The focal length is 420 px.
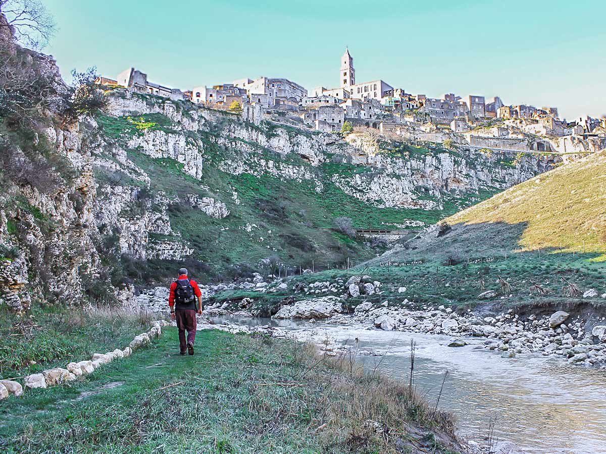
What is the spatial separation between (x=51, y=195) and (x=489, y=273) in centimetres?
2027

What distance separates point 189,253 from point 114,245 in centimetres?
858

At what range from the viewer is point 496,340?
14.7 meters

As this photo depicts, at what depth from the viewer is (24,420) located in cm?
403

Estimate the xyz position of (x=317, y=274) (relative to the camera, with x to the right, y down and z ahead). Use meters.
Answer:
(1.12, 3.59, 31.78)

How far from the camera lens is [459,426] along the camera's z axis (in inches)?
264

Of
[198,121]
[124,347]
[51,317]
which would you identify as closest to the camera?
[124,347]

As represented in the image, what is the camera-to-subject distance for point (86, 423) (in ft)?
13.2

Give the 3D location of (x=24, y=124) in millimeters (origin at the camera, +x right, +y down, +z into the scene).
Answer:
(-9269, -3410, 14094)

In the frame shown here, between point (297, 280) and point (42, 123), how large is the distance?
19526 mm

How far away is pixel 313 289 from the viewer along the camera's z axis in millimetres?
27859

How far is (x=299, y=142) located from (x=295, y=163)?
21.2 feet

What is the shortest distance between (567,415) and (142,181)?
45.2 metres

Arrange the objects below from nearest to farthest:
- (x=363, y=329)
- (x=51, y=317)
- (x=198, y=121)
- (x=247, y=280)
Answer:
(x=51, y=317) → (x=363, y=329) → (x=247, y=280) → (x=198, y=121)

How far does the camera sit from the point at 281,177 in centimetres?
6962

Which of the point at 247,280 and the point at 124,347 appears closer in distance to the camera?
the point at 124,347

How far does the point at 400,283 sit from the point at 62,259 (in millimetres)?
18246

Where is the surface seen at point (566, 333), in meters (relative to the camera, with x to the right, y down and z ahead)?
(8.90, 3.58, 14.25)

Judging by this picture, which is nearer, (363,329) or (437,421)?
(437,421)

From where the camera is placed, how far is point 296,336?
16.2 meters

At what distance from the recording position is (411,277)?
84.5ft

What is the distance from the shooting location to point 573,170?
38000 mm

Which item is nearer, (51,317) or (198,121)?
(51,317)
